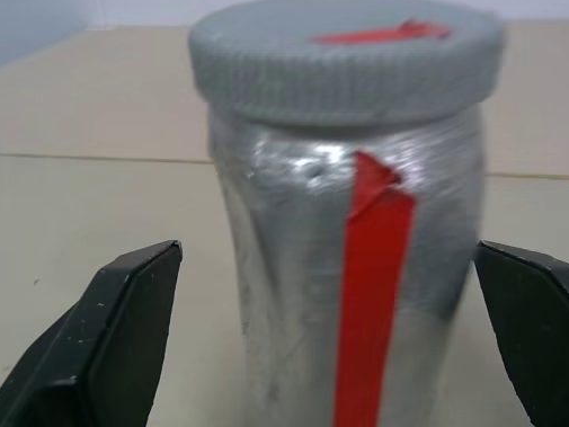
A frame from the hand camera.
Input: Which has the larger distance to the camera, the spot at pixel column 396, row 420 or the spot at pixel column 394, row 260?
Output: The spot at pixel column 396, row 420.
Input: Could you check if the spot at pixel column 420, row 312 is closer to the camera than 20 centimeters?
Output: Yes.
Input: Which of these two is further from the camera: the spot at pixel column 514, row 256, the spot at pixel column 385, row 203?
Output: The spot at pixel column 514, row 256.
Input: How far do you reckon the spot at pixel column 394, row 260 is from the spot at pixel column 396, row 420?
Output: Approximately 4.9 centimeters.
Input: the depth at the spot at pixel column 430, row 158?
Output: Approximately 7.1 centimeters.
